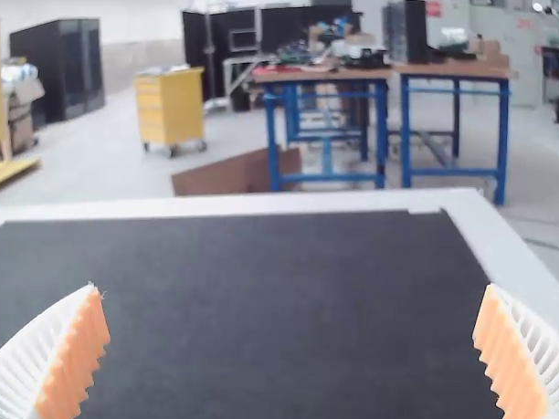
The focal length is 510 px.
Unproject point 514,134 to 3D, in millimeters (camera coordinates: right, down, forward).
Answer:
(3014, -984, 5764)

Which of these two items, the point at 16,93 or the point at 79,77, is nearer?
the point at 16,93

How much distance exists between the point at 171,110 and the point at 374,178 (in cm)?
240.7

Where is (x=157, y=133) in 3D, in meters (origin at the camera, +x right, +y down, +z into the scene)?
(-1.253, -0.785, 5.008)

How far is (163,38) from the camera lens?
8461mm

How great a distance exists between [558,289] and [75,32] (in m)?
7.834

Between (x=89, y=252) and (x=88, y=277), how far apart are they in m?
0.115

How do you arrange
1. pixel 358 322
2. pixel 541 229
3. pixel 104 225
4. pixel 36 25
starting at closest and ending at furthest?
pixel 358 322, pixel 104 225, pixel 541 229, pixel 36 25

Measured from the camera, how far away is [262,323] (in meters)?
0.623

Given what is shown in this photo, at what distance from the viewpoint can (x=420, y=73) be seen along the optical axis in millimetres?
2916

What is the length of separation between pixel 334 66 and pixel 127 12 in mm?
6236

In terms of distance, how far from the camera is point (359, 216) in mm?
977

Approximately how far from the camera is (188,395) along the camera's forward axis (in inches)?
19.12

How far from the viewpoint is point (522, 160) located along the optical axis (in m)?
4.516

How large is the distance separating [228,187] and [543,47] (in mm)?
6476

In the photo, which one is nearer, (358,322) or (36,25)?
(358,322)

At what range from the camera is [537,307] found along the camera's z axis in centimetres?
59.5

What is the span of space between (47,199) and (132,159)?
4.158 feet

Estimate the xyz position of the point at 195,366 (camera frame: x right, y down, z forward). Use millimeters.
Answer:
(-94, 176, 537)

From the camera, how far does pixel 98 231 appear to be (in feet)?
3.234

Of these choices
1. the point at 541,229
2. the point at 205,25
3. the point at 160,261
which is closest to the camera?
the point at 160,261

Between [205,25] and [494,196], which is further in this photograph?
[205,25]

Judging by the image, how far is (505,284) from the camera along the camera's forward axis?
66.7 cm
